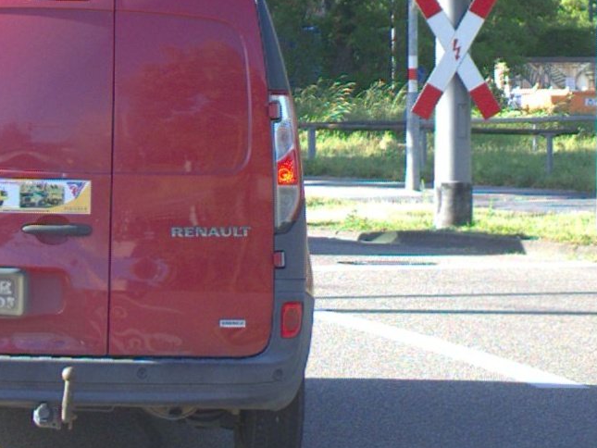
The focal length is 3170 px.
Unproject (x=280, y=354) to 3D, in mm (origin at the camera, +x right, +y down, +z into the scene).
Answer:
(-57, 421, 10388)

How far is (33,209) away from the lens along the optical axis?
10239mm

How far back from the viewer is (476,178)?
41801mm

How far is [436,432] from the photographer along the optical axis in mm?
12885

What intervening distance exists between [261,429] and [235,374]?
0.71 ft

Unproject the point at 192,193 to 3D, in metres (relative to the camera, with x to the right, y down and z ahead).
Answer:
(-0.34, -0.10, 10.29)

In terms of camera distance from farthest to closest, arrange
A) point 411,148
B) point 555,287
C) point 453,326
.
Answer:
point 411,148
point 555,287
point 453,326

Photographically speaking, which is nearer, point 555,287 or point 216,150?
point 216,150

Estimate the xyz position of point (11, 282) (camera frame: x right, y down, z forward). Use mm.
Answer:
(-924, 189, 10224)

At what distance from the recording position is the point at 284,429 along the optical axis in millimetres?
10520

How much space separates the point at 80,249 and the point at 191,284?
1.23 ft

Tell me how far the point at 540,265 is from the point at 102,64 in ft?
45.8

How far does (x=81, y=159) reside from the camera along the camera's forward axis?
33.6 feet

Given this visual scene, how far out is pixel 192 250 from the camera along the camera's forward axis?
10.3m

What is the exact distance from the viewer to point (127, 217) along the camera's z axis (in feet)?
33.7

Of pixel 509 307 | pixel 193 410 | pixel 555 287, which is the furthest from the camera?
pixel 555 287

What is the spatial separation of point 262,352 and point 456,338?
723 centimetres

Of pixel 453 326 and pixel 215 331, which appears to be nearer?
pixel 215 331

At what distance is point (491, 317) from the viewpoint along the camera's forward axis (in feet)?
62.4

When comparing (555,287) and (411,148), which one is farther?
(411,148)

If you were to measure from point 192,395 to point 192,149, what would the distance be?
0.79m

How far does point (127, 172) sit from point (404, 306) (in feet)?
31.3

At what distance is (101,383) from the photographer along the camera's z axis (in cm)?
1019
